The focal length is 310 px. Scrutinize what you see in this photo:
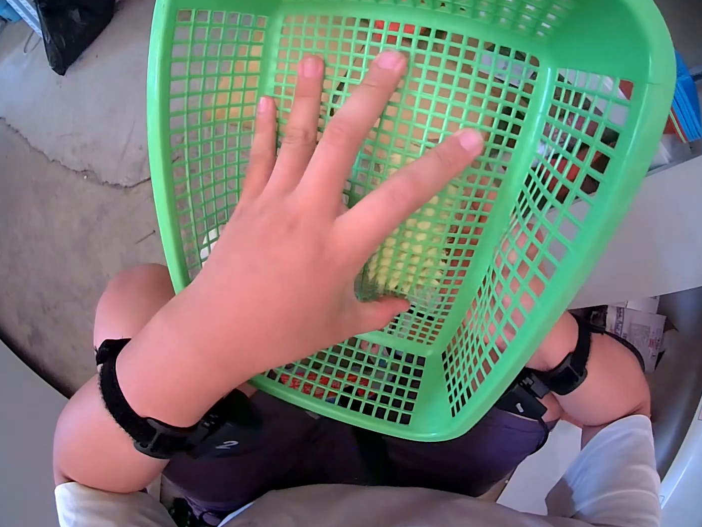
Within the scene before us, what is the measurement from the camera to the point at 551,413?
10.77 inches

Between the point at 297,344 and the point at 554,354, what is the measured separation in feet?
0.64

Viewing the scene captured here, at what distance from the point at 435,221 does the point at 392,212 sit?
42 mm

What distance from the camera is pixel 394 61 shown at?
0.12m

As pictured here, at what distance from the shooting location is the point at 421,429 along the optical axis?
192 millimetres

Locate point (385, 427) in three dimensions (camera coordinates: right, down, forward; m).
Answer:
(0.025, 0.121, 0.203)

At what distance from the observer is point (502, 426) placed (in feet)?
0.93

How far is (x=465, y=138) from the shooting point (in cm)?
12.7

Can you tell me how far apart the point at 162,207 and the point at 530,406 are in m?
0.33

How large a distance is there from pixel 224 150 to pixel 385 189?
10.9cm

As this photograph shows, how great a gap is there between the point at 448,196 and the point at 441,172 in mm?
27

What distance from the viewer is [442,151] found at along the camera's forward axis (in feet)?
0.41

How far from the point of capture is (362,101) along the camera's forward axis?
127mm

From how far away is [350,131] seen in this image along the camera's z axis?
0.13 meters

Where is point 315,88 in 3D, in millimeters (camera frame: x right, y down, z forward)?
(-19, -94, 146)

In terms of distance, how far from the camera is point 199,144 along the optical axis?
15.0cm

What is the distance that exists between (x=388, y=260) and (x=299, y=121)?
0.09m

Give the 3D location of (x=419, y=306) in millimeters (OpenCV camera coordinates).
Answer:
(47, 30, 208)
